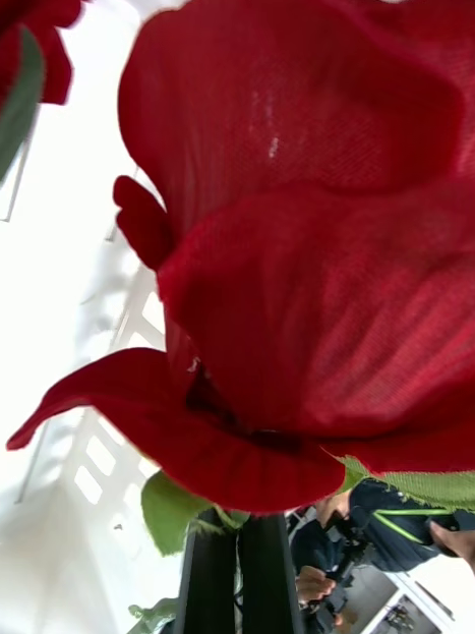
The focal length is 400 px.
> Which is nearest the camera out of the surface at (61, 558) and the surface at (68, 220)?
the surface at (68, 220)
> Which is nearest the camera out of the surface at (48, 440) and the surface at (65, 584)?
the surface at (48, 440)
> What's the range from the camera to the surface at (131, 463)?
approx. 228 millimeters
